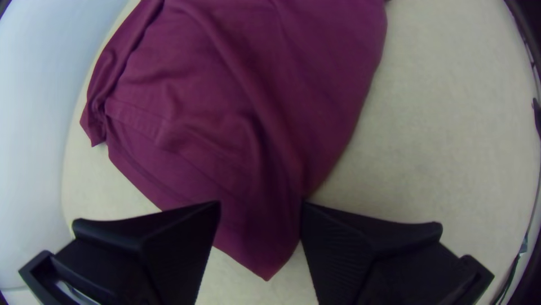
<question>The surface at (216, 150) from the t-shirt located at (248, 140), distance (centimetres)?</question>
<answer>Approximately 2.3 cm.</answer>
<question>Estimate the camera's range to the t-shirt located at (248, 140). (Unit: centimetres)</question>
<answer>About 11.4 cm from the camera.</answer>
<question>distance from camera to the surface at (261, 101) (centimetres)?</question>
<answer>It's roughly 11.0 cm from the lens.</answer>
